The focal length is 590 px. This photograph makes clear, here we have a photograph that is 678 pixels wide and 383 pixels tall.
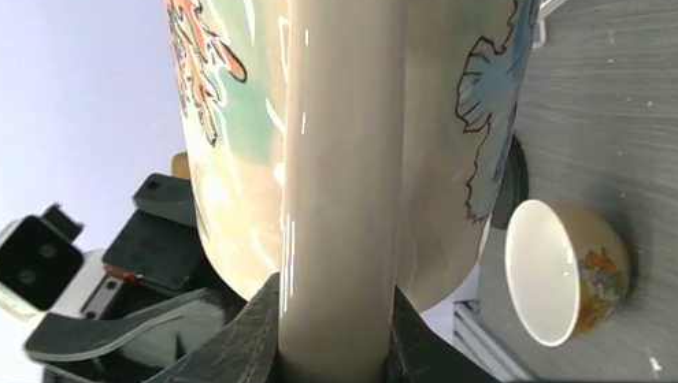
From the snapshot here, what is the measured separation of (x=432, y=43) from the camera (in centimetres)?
11.0

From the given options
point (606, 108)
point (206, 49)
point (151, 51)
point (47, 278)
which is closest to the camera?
point (206, 49)

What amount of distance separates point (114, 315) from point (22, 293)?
0.170 ft

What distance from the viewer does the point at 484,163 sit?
0.134 metres

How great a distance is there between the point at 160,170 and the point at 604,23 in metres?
0.503

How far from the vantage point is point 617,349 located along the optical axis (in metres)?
0.464

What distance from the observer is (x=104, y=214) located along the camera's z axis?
713 mm

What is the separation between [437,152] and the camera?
124mm

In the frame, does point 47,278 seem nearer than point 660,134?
Yes

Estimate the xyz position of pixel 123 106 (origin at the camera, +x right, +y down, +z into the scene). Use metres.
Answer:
(-0.249, -0.098, 0.694)

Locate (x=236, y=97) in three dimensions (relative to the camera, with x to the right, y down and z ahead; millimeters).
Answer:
(-21, -19, 121)

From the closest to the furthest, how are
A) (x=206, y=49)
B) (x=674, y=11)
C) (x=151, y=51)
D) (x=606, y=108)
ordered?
(x=206, y=49), (x=674, y=11), (x=606, y=108), (x=151, y=51)

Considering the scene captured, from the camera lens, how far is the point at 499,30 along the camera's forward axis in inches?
4.62

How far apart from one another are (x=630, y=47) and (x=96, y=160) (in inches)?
22.42

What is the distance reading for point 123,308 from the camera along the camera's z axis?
1.024 feet

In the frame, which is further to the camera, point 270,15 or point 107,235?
point 107,235

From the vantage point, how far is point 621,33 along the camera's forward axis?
1.427 feet

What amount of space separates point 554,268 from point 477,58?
41.2 cm

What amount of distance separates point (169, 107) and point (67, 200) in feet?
0.535

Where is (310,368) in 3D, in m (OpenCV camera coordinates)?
(-0.005, 0.030, 0.100)

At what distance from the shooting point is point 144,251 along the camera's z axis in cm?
32.2

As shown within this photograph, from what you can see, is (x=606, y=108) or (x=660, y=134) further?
(x=606, y=108)
